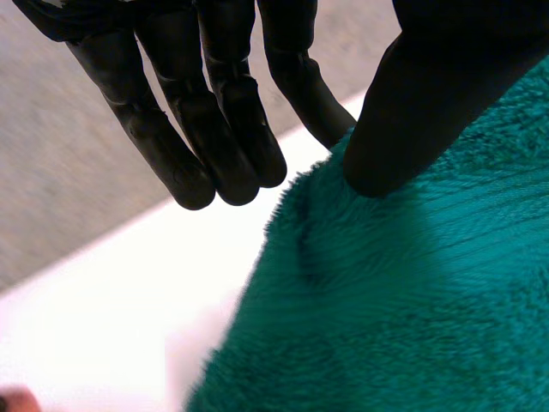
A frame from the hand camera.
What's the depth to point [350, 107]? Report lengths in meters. 0.69 m.
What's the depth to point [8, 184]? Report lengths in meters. 0.46 m.
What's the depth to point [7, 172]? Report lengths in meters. 0.46 m.
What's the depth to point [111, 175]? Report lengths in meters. 0.53 m.
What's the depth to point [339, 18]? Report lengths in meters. 0.70 m.
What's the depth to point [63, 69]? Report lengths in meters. 0.47 m.
